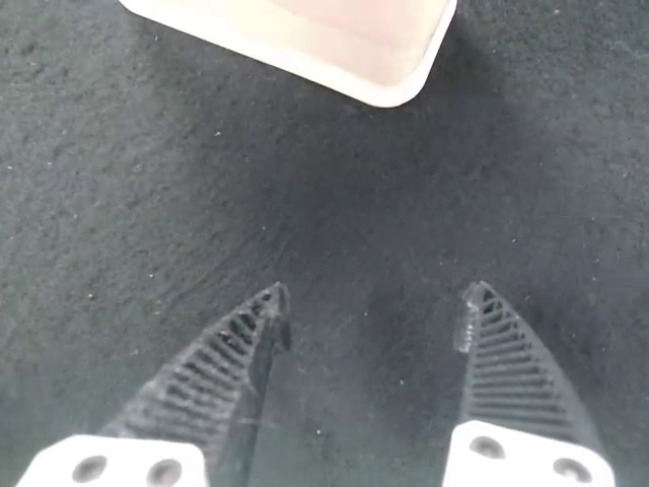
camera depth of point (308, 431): 166 mm
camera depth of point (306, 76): 198 mm
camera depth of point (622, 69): 204 mm
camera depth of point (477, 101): 199 mm
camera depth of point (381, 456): 165 mm
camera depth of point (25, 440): 164 mm
